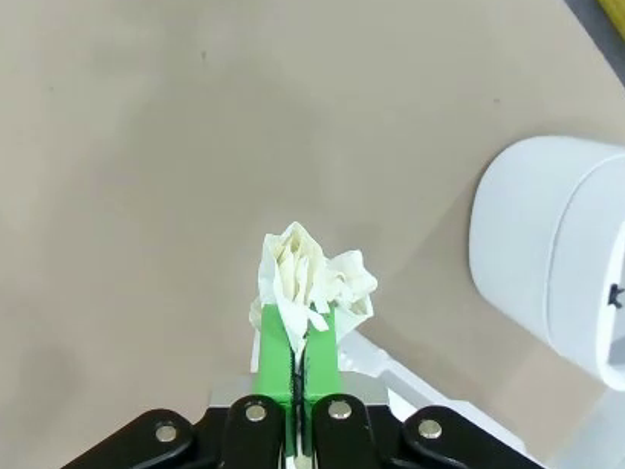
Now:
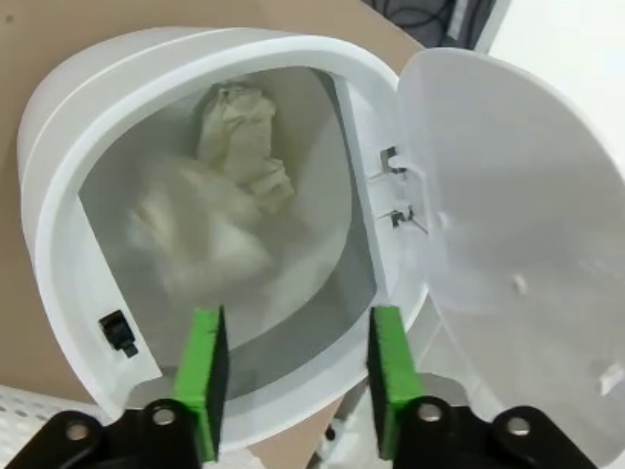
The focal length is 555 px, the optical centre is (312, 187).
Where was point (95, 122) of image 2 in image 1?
out of view
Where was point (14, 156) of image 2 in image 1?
[469, 189]
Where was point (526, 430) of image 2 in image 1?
on the gripper
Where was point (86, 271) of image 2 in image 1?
[616, 254]
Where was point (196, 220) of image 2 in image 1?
hidden
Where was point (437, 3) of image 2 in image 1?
hidden
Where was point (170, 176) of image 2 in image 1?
hidden
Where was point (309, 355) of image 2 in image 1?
out of view
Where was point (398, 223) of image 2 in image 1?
out of view
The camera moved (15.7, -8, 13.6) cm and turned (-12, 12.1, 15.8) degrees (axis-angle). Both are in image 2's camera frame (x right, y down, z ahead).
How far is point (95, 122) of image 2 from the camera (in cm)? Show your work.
In image 1: out of view, so can't triangulate
Depth ≈ 12.8 cm
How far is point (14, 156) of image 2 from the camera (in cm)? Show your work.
In image 1: (469, 189)
Lens distortion: too large to triangulate
Depth ≈ 23.8 cm
